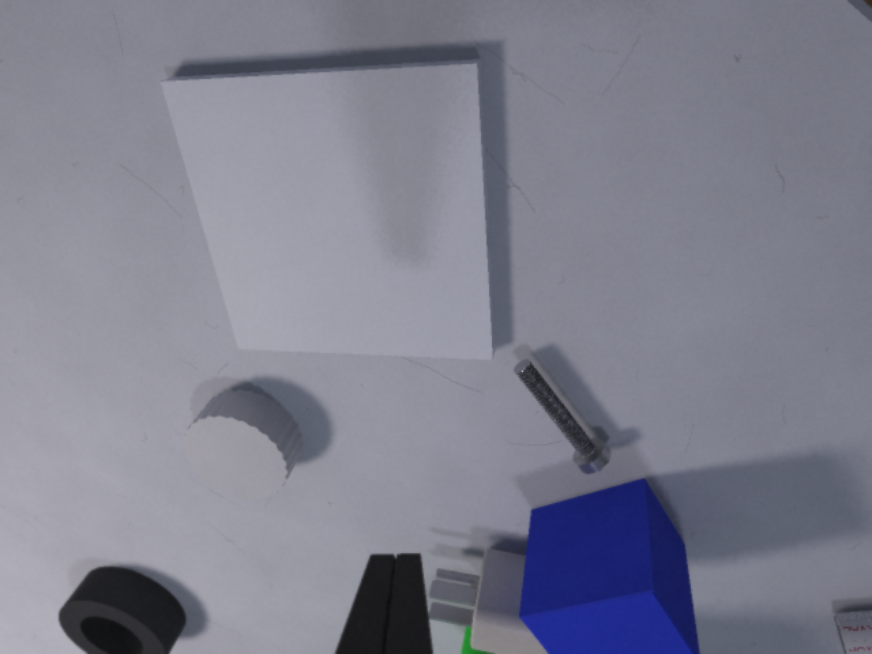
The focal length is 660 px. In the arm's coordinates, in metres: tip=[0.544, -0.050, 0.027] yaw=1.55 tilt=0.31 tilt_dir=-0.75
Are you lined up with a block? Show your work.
Block: at (608, 577)
Going straight down, the gripper lands at: (467, 351)
Error right in the image ≈ 0.047 m
Error up in the image ≈ -0.054 m
Image right, in the arm's axes = (cos(yaw), sin(yaw)) = (cos(1.55), sin(1.55)) = (0.021, 1.000)
Image up, in the arm's axes = (-sin(yaw), cos(yaw)) = (-1.000, 0.021)
Move = error right * image right + error up * image up = 0.047 * (0.021, 1.000) + (-0.054) * (-1.000, 0.021) = (0.055, 0.046) m
New position = tip + move = (0.544, -0.050) + (0.055, 0.046) = (0.599, -0.004) m
Length of the move = sqrt(0.055^2 + 0.046^2) = 0.072 m
Lined up (within 0.02 m)? 0.072 >= 0.02, so no
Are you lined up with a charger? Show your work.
Charger: at (488, 602)
Going straight down, the gripper lands at: (467, 351)
Error right in the image ≈ 0.011 m
Error up in the image ≈ -0.090 m
Image right, in the arm's axes = (cos(yaw), sin(yaw)) = (cos(1.55), sin(1.55)) = (0.021, 1.000)
Image up, in the arm's axes = (-sin(yaw), cos(yaw)) = (-1.000, 0.021)
Move = error right * image right + error up * image up = 0.011 * (0.021, 1.000) + (-0.090) * (-1.000, 0.021) = (0.090, 0.009) m
New position = tip + move = (0.544, -0.050) + (0.090, 0.009) = (0.634, -0.041) m
Length of the move = sqrt(0.090^2 + 0.009^2) = 0.090 m
Lined up (within 0.02 m)? 0.090 >= 0.02, so no
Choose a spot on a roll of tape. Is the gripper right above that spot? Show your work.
Roll of tape: at (126, 606)
Going straight down, the gripper lands at: (467, 351)
Error right in the image ≈ -0.155 m
Error up in the image ≈ -0.149 m
Image right, in the arm's axes = (cos(yaw), sin(yaw)) = (cos(1.55), sin(1.55)) = (0.021, 1.000)
Image up, in the arm's axes = (-sin(yaw), cos(yaw)) = (-1.000, 0.021)
Move = error right * image right + error up * image up = -0.155 * (0.021, 1.000) + (-0.149) * (-1.000, 0.021) = (0.146, -0.158) m
New position = tip + move = (0.544, -0.050) + (0.146, -0.158) = (0.690, -0.208) m
Length of the move = sqrt(0.146^2 + (-0.158)^2) = 0.215 m
Lined up (within 0.02 m)? 0.215 >= 0.02, so no
